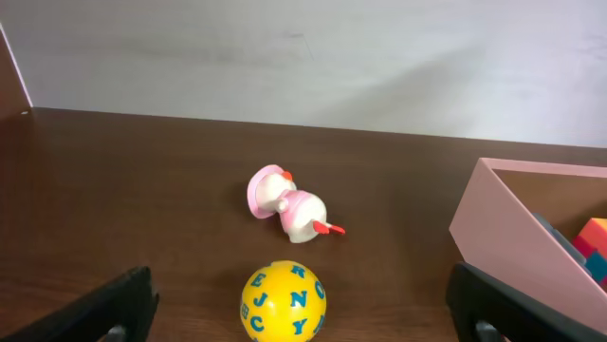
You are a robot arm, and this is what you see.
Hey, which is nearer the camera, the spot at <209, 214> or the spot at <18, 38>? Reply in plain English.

Between the spot at <209, 214> and the spot at <18, 38>, the one more in the foreground is the spot at <209, 214>.

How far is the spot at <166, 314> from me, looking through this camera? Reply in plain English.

The spot at <166, 314> lies at roughly 10.2 inches from the camera.

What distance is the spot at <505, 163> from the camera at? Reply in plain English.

Measured from the camera, the spot at <505, 163> is 12.8 inches away.

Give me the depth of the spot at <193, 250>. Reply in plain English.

The image puts the spot at <193, 250> at a depth of 12.7 inches.

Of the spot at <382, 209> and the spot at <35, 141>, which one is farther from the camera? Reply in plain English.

Between the spot at <35, 141> and the spot at <382, 209>, the object deeper in the scene is the spot at <35, 141>.

